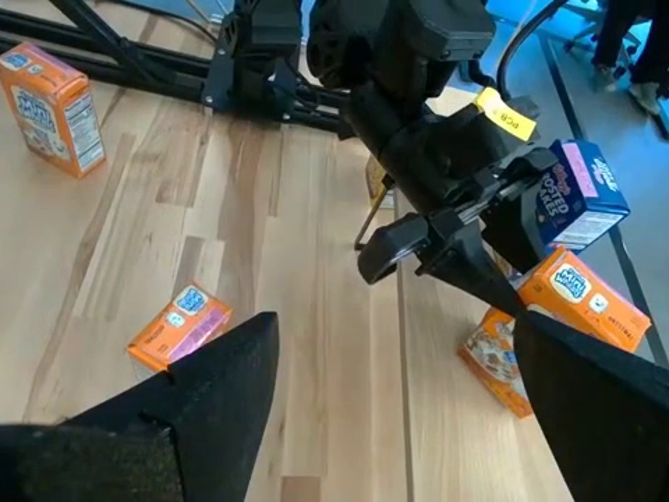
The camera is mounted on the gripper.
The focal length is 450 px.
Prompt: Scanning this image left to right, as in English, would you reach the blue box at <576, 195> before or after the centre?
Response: After.

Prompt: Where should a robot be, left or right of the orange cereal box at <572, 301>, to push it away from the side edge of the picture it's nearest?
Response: Right.

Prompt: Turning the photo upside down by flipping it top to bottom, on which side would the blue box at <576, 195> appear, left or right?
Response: Right.

